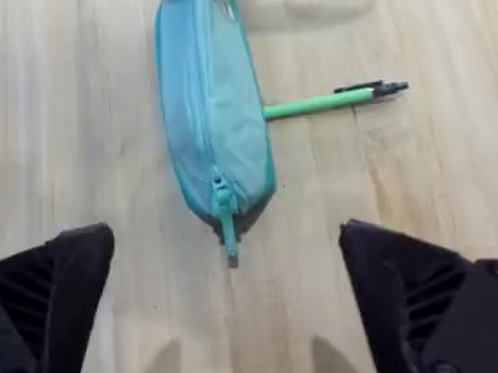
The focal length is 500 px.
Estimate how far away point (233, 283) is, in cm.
40.3
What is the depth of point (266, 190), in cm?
40.2
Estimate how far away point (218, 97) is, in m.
0.363
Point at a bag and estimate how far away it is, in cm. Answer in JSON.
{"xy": [210, 90], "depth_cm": 36.0}
